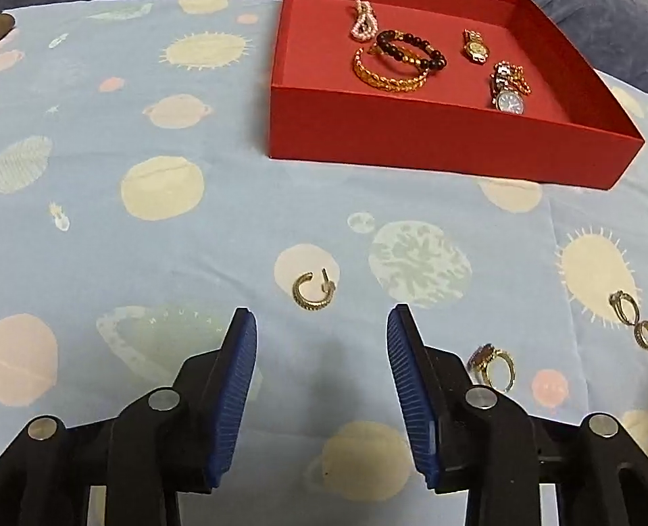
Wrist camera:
Q: Could you check which is nearer to the camera, pixel (201, 233) or pixel (363, 181)?
A) pixel (363, 181)
B) pixel (201, 233)
A: B) pixel (201, 233)
Q: Could you check which is nearer to the camera, pixel (532, 322) or pixel (445, 177)?
A) pixel (445, 177)
B) pixel (532, 322)
A: B) pixel (532, 322)
Q: Could you check which is nearer to the camera, pixel (66, 179) or pixel (113, 344)?
A) pixel (113, 344)
B) pixel (66, 179)
A: A) pixel (113, 344)
Q: How far apart are pixel (201, 233) and pixel (113, 344) in real space, point to point?
A) 6.8 centimetres
B) 12.5 centimetres
A: A) 6.8 centimetres
Q: How far does the camera sit from pixel (588, 446)?
A) 22.3 centimetres
B) 11.8 centimetres
C) 6.3 centimetres
D) 42.0 centimetres
A: C) 6.3 centimetres
